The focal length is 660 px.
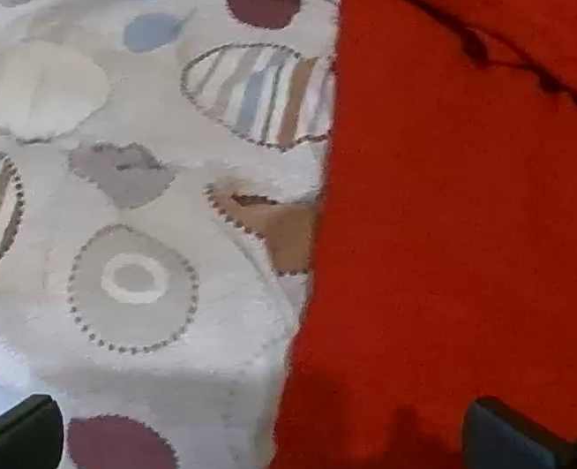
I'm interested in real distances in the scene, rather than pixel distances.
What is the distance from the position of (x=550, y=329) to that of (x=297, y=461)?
0.367 feet

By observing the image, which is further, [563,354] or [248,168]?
[248,168]

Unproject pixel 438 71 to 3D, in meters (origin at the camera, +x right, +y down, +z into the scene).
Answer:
(0.078, -0.084, 0.327)

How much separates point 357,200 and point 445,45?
0.444 ft

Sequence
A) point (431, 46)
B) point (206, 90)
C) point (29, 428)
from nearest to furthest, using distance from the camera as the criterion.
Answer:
point (29, 428), point (206, 90), point (431, 46)

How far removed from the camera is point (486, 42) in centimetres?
34.1

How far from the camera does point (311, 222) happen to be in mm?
269

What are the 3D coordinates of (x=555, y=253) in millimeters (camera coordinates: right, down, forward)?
(113, 8, 262)

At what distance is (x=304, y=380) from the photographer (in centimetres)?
21.7

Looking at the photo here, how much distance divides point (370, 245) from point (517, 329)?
6.6 centimetres

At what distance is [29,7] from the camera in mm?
324

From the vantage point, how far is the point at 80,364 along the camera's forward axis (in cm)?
22.9

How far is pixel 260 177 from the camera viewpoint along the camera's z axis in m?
0.279

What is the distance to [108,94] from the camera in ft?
0.988

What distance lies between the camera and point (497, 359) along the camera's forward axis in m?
0.230

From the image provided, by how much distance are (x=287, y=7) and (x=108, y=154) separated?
5.90 inches

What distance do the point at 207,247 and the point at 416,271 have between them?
3.15 inches

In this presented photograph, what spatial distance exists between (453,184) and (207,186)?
105mm

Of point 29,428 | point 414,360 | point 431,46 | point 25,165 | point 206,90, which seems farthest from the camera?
point 431,46

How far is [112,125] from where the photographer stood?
0.291m

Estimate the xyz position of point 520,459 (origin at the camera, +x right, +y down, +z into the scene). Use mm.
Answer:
(45, 43, 114)

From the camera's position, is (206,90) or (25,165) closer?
(25,165)

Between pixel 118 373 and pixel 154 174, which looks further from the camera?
pixel 154 174
